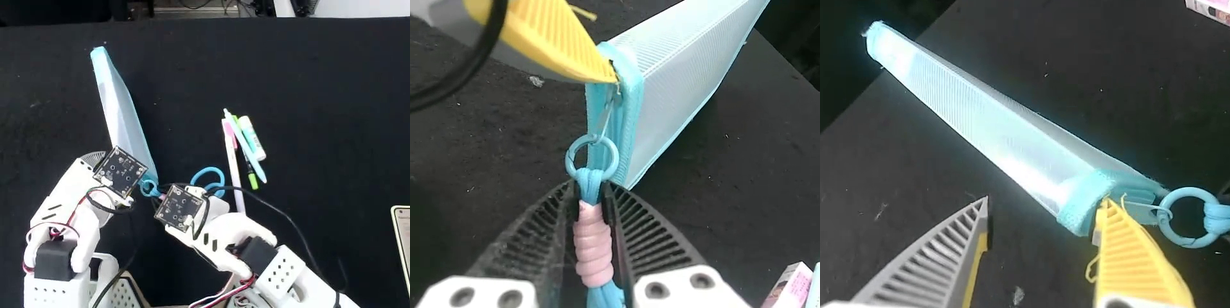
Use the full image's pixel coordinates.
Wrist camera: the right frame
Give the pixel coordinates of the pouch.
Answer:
[982, 129]

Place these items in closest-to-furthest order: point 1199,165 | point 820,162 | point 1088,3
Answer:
point 1199,165 → point 1088,3 → point 820,162

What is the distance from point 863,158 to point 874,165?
29 millimetres

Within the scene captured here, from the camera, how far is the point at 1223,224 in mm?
145

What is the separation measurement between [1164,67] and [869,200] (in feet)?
1.11

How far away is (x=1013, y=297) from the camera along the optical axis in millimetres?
253

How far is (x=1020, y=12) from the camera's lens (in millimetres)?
385

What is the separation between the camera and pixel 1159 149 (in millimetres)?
242

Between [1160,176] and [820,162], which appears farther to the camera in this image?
[820,162]

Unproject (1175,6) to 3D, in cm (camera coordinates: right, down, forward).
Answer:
(12.9, -12.6, 28.4)

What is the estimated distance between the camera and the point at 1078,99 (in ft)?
0.97

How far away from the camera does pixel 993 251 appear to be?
277mm

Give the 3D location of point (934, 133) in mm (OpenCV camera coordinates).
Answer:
(-104, -24, 375)

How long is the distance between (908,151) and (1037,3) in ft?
0.74

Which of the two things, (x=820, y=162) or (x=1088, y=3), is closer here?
(x=1088, y=3)

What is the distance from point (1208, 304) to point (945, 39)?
408 mm

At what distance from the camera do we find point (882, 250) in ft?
1.12

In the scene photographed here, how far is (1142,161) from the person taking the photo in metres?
0.24
